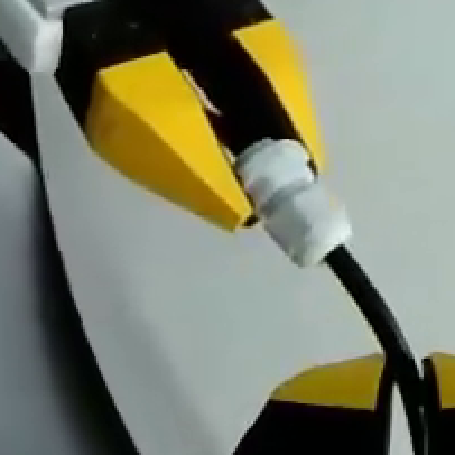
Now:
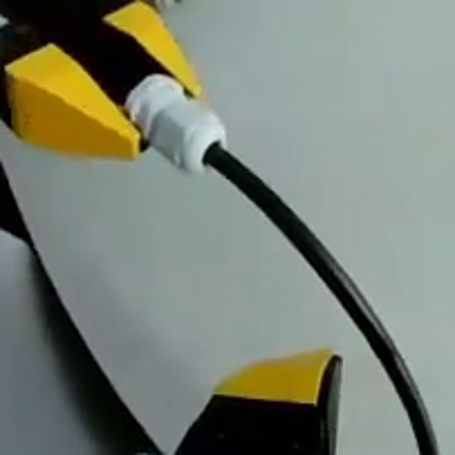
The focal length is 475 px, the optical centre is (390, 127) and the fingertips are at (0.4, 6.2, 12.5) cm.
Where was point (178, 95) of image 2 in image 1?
[304, 171]
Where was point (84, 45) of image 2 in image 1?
[202, 66]
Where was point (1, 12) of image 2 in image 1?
out of view
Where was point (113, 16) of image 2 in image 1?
[243, 33]
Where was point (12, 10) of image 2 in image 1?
out of view
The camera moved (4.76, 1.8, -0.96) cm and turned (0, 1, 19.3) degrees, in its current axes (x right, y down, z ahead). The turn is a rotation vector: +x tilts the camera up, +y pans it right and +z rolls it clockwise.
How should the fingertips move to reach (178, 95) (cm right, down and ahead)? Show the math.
Match in image 1: (304, 171)
Lens distortion: too large to triangulate
Depth ≈ 13.4 cm
Right of the camera ≈ -6.5 cm
Down from the camera ≈ -1.0 cm
Offset = (right, down, depth) - fingertips = (-6.5, -1.0, 13.4) - (0.4, 6.2, 12.5) = (-6.9, -7.2, 0.9) cm
If I closed now, would that point be between the fingertips? no
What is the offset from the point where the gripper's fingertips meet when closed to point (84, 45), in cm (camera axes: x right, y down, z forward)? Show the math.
Match in image 1: (202, 66)
Lens distortion: too large to triangulate
Depth ≈ 14.0 cm
Right of the camera ≈ -10.8 cm
Down from the camera ≈ -2.9 cm
Offset = (right, down, depth) - fingertips = (-10.8, -2.9, 14.0) - (0.4, 6.2, 12.5) = (-11.2, -9.1, 1.5) cm
If I closed now, would that point be between the fingertips? no
